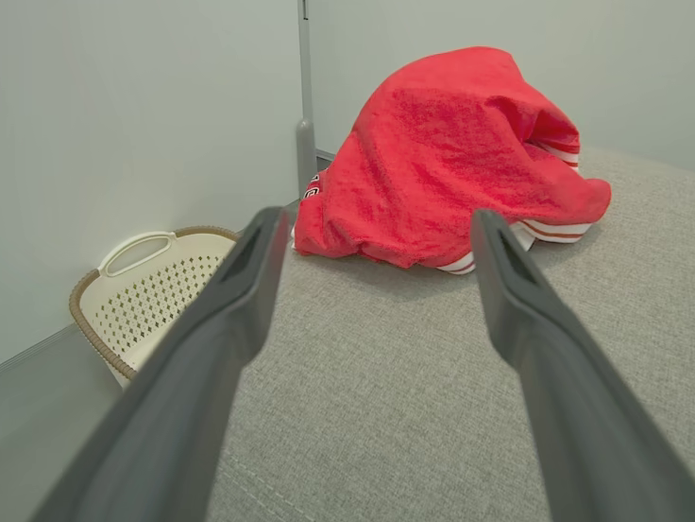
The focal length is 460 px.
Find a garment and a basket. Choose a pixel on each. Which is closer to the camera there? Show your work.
Garment: pixel (463, 141), depth ≈ 30.7 cm
Basket: pixel (131, 300), depth ≈ 68.7 cm
Compare the depths: 30.7 < 68.7
Answer: garment
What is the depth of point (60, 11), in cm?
50.2
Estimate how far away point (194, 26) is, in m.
0.643
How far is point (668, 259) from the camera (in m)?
0.327
